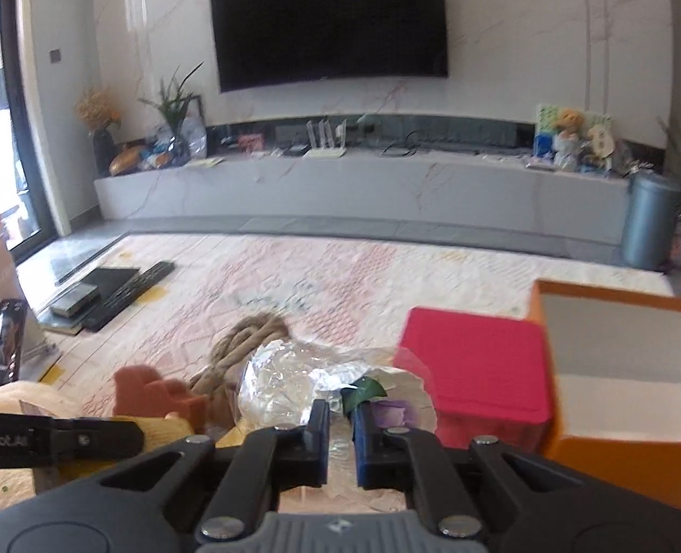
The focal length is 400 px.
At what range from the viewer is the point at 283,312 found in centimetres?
57.2

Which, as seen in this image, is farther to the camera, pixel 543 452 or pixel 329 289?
pixel 329 289

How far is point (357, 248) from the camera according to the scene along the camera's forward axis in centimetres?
74.0

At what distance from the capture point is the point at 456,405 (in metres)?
0.25

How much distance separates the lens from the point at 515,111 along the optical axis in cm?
171.3

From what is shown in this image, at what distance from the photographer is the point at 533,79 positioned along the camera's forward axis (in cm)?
160.3

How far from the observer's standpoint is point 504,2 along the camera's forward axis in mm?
1453

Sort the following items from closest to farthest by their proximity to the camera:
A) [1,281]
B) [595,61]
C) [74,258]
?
[1,281] → [595,61] → [74,258]

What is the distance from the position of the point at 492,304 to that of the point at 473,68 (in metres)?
1.58

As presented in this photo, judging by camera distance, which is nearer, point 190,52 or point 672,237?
point 672,237

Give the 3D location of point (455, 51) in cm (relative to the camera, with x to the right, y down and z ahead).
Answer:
(53.5, -108.1, 165.2)

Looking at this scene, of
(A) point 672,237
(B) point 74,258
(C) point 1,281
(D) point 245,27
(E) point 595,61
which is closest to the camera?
(C) point 1,281

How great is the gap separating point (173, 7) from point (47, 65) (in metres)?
0.96

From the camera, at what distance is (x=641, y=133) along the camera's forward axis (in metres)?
1.52

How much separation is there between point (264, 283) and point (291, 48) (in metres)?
1.62

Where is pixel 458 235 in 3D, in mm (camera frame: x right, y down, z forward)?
(530, -190, 1766)

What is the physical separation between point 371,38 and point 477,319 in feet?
5.79

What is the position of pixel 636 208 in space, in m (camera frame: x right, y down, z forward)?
(1.259, -0.324, 1.371)

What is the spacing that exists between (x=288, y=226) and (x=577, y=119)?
1.51 meters

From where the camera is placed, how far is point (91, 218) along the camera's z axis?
98.05 inches

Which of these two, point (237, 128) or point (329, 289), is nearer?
point (329, 289)

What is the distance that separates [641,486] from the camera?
206 mm

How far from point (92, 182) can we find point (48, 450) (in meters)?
2.98
